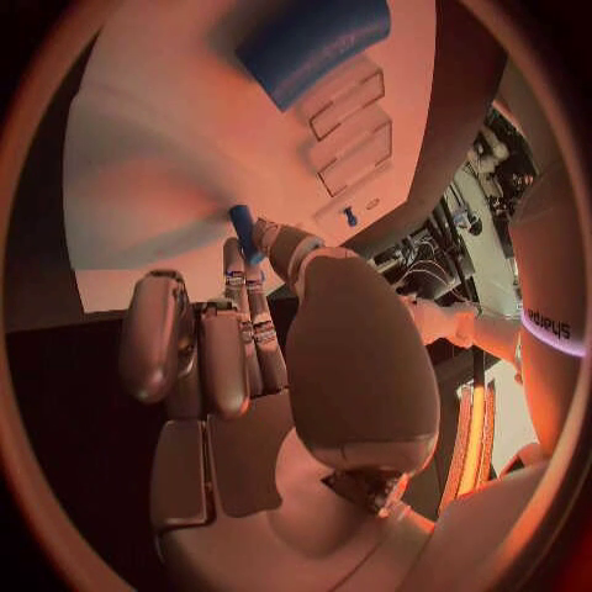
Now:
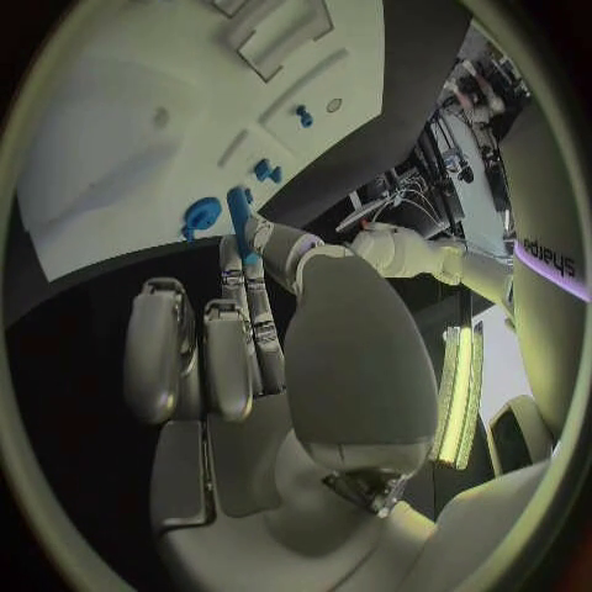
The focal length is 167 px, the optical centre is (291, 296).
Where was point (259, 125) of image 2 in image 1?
[313, 220]
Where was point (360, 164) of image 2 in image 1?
[382, 238]
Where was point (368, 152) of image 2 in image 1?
[390, 229]
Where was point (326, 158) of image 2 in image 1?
[356, 239]
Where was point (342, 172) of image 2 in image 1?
[366, 246]
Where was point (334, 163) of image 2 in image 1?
[362, 241]
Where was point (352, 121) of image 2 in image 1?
[383, 210]
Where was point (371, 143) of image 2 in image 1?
[394, 222]
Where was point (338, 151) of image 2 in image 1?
[367, 232]
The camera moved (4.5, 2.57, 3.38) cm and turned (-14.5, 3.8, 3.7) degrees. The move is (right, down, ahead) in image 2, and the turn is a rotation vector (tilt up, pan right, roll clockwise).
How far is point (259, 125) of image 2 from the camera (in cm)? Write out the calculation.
Match in image 1: (313, 220)
Lens distortion: too large to triangulate
Depth by eye ≈ 14.9 cm
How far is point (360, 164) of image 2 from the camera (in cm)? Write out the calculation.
Match in image 1: (382, 238)
Lens distortion: too large to triangulate
Depth by eye ≈ 39.9 cm
